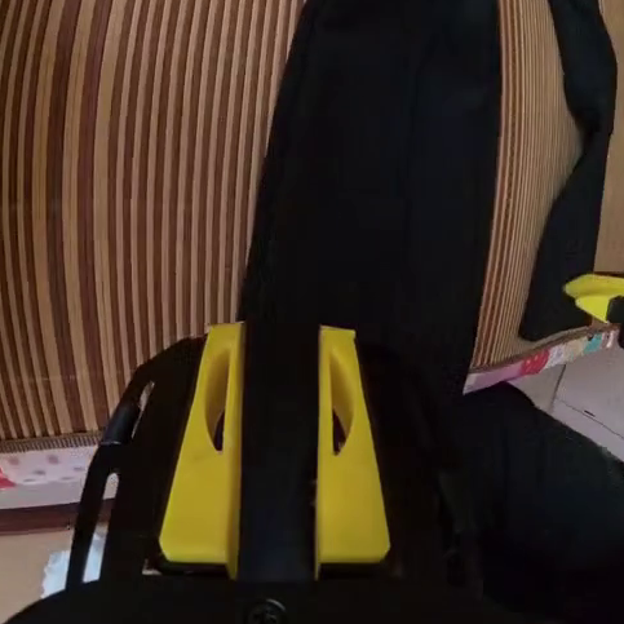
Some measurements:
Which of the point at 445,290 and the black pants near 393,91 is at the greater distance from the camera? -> the point at 445,290
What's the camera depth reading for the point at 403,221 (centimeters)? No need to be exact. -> 37 centimetres
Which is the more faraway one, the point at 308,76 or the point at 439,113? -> the point at 439,113
